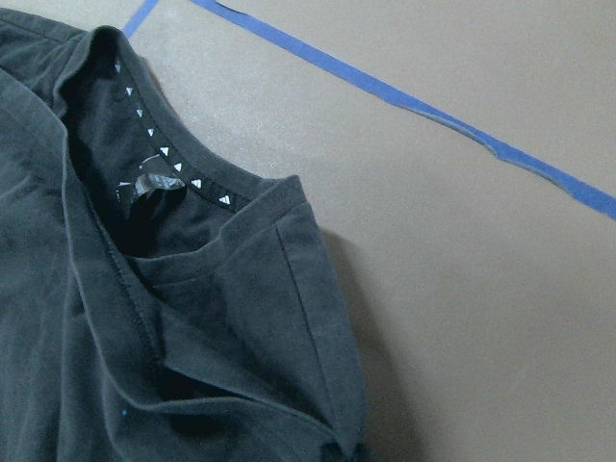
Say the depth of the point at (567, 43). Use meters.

0.239 meters

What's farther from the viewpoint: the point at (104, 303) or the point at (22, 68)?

The point at (22, 68)

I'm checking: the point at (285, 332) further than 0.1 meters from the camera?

Yes

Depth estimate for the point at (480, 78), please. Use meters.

0.245 meters

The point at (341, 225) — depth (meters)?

0.241 meters

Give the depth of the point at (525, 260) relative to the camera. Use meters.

0.216 meters

